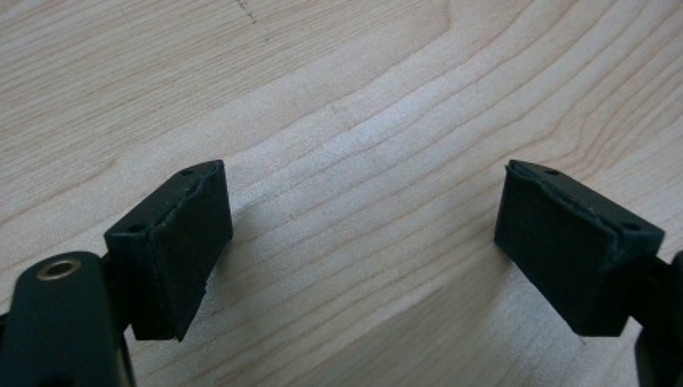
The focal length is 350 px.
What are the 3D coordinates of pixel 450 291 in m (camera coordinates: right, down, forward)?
(0.031, 0.028, 0.101)

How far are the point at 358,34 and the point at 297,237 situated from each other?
0.083 meters

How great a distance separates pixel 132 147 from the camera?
11.5 cm

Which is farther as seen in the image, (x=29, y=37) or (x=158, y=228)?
(x=29, y=37)

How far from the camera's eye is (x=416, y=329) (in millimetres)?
97

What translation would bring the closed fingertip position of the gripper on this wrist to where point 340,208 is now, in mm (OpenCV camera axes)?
(-10, -3, -4)

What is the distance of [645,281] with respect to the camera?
0.207 ft

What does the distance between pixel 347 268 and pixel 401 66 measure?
77mm

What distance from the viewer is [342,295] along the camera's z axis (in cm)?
10.0

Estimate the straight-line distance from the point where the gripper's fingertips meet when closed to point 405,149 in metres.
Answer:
0.026

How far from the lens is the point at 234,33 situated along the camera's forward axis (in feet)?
0.439

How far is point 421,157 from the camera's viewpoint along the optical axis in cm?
11.6

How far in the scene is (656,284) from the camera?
0.202ft

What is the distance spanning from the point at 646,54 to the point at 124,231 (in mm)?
182

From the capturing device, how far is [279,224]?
0.351 feet

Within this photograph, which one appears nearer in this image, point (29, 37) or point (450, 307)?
point (450, 307)

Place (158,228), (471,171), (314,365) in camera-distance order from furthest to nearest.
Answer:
(471,171)
(314,365)
(158,228)

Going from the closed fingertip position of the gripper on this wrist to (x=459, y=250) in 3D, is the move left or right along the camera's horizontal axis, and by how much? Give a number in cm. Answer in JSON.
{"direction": "right", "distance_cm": 2.6}

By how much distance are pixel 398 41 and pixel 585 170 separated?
0.080 metres

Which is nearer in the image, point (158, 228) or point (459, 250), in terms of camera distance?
point (158, 228)

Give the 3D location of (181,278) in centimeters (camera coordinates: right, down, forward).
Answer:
(-3.3, 1.7, 7.1)

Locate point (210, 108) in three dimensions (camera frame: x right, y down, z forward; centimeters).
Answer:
(-4.6, -3.0, 12.1)

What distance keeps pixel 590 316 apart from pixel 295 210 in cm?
7.8

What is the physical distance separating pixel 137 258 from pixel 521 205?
8.6 cm

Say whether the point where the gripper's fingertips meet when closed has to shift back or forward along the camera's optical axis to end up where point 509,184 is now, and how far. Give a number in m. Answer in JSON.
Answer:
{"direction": "back", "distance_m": 0.024}

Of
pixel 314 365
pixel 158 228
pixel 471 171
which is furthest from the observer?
pixel 471 171

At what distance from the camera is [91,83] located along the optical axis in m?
0.124
